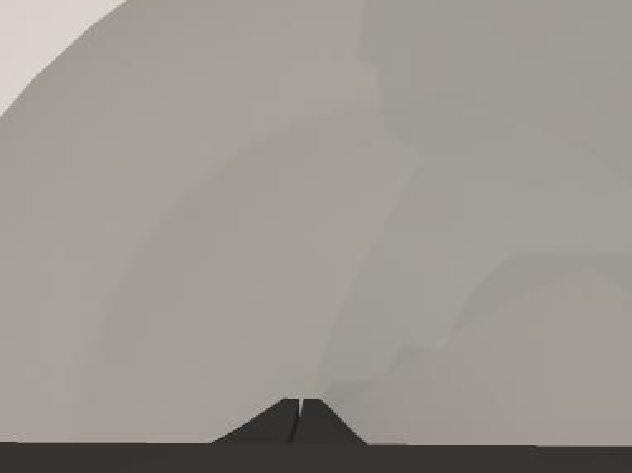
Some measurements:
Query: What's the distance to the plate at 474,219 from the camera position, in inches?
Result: 5.8 inches
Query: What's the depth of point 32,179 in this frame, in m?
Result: 0.178 meters
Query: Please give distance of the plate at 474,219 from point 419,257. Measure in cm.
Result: 1.4 centimeters
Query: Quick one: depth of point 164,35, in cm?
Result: 17.8 centimeters
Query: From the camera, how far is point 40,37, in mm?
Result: 213 millimeters
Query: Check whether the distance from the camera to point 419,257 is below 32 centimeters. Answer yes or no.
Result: yes
